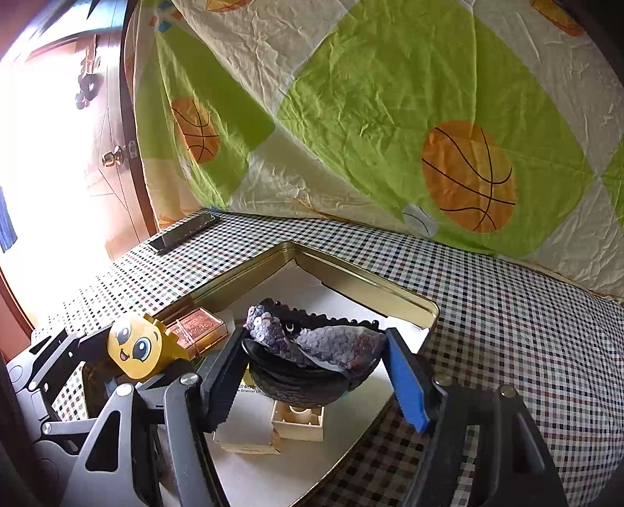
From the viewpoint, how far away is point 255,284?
27.6cm

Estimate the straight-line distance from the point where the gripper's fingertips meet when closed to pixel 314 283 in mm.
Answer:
153

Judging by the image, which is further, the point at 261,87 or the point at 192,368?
the point at 261,87

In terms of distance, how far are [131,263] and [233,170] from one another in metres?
0.271

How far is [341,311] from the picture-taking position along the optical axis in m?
0.250

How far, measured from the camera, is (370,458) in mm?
131

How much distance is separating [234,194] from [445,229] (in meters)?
0.394

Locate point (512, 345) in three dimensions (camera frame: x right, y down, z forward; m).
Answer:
(0.224, 0.087, 0.192)

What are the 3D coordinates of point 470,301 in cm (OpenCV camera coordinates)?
(19.8, 4.1, 25.7)

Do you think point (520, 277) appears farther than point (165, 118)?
No

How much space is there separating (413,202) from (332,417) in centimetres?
30.7

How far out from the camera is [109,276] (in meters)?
0.327

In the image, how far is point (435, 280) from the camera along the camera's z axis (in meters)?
0.293

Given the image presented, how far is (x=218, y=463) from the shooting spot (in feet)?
0.396

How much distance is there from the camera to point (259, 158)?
0.400m

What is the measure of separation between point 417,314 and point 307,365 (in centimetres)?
13.7

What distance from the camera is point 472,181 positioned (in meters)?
0.263

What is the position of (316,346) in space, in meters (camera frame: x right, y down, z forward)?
(0.001, 0.034, 0.100)

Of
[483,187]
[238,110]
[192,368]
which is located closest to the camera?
[192,368]

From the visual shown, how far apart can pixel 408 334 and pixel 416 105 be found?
0.922 feet

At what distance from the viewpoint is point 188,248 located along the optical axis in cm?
38.9

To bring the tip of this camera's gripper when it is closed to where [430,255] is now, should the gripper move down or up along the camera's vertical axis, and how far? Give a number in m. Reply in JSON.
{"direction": "up", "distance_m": 0.057}

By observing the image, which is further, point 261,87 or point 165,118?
point 165,118

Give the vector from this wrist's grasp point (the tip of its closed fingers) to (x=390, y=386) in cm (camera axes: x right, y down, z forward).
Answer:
(6.1, 6.1, 4.5)

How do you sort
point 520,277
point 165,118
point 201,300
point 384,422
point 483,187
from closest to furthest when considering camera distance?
point 384,422 < point 201,300 < point 483,187 < point 520,277 < point 165,118

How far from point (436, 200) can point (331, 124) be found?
190 millimetres

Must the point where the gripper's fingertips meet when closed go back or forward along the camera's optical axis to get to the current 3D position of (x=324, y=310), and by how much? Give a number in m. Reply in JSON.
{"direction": "forward", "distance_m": 0.122}
